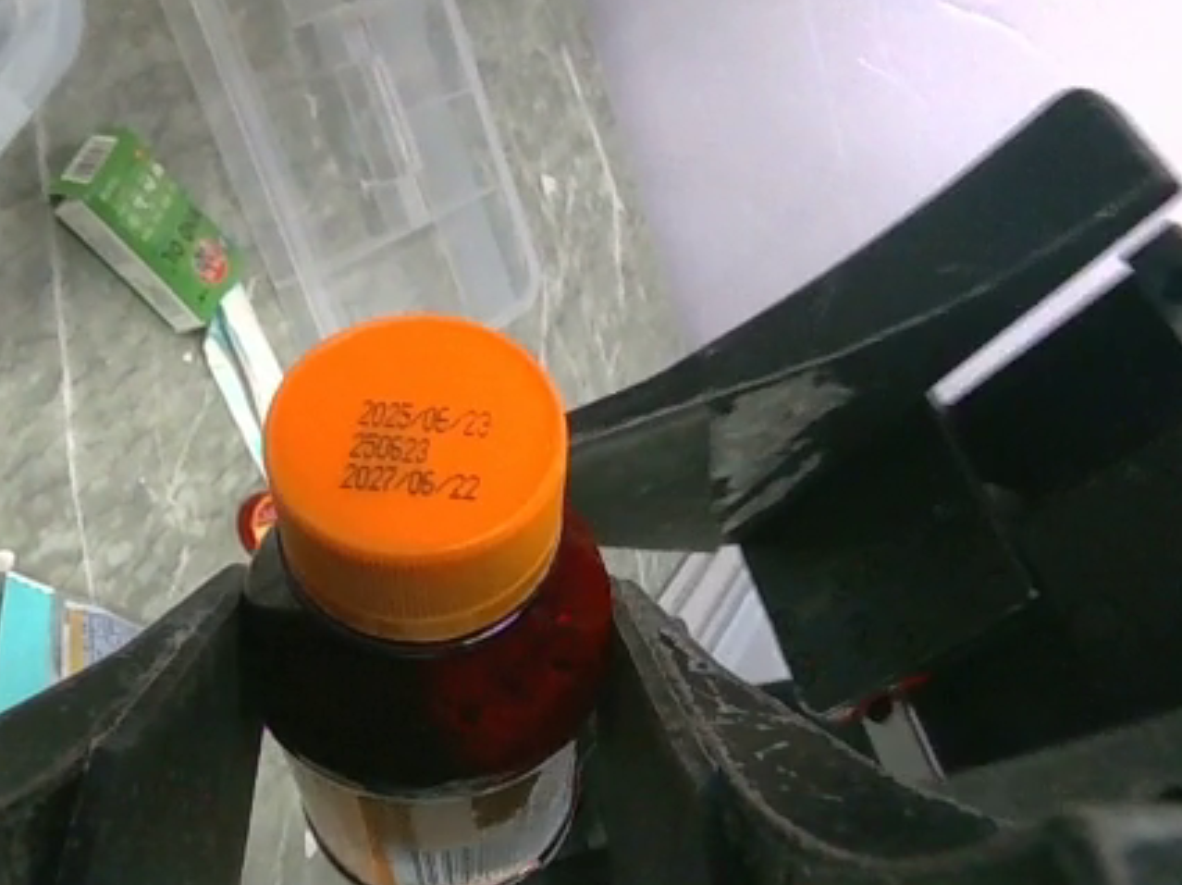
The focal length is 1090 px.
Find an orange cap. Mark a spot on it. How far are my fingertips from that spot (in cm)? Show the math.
Where the fingertips would meet: pixel (489, 604), depth ≈ 14.9 cm
Orange cap: pixel (417, 431), depth ≈ 10.1 cm
Forward = object depth - fingertip depth = 10.1 - 14.9 = -4.8 cm
Right of the fingertips ≈ -0.7 cm
Down from the fingertips ≈ -2.2 cm
Total distance = √(forward² + right² + down²) = √((-4.8)² + (-0.7)² + (-2.2)²) = 5.3 cm
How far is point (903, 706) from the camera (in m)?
0.190
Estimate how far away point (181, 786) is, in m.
0.099
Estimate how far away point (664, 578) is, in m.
0.654
